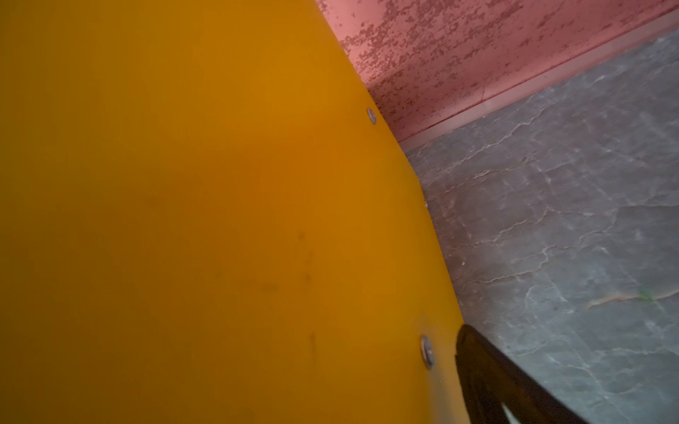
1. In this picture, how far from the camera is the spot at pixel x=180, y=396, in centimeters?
roughly 3.1 centimeters
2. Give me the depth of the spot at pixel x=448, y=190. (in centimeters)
roughly 25.4 centimeters
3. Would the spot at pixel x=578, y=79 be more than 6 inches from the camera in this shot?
yes
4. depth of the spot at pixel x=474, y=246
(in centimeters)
roughly 22.0 centimeters
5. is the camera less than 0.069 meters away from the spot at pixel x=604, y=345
no
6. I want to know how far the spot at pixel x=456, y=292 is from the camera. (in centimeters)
roughly 21.4 centimeters
